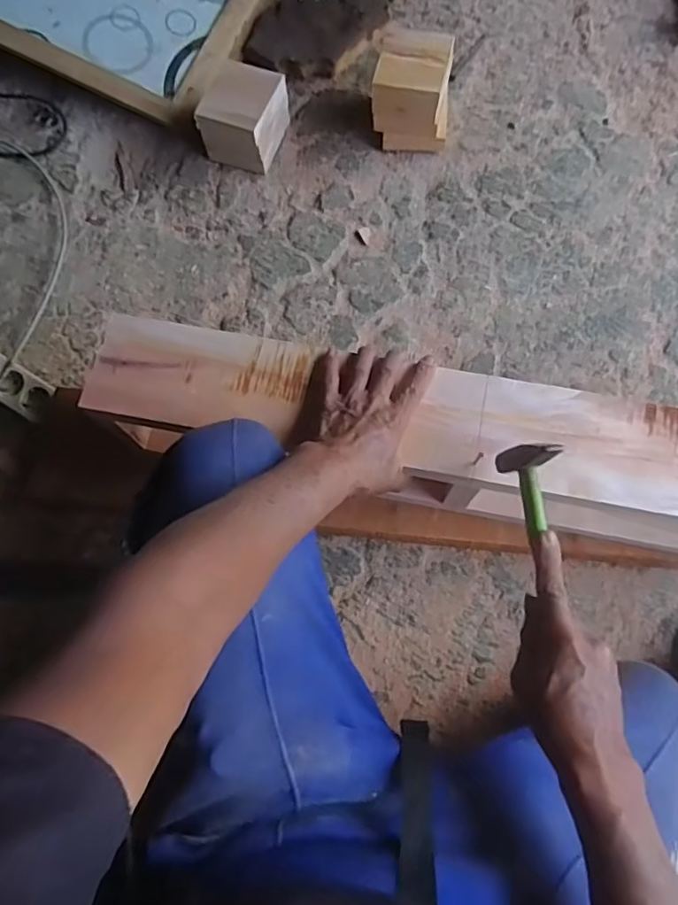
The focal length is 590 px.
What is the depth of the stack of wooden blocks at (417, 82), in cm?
88.9
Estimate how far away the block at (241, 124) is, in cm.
89.8
